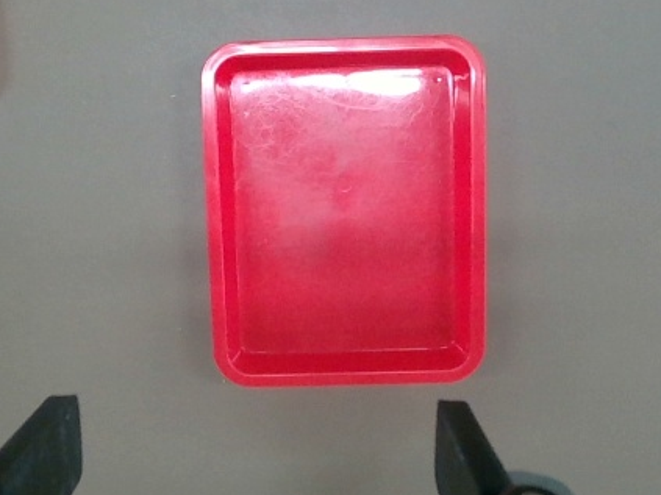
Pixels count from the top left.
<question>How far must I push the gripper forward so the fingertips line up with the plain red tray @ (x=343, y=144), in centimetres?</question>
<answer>43.9 cm.</answer>
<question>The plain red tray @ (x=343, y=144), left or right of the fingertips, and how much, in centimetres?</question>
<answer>5.3 cm right.</answer>
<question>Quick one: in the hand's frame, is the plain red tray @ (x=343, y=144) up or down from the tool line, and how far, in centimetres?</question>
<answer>5.7 cm up.</answer>
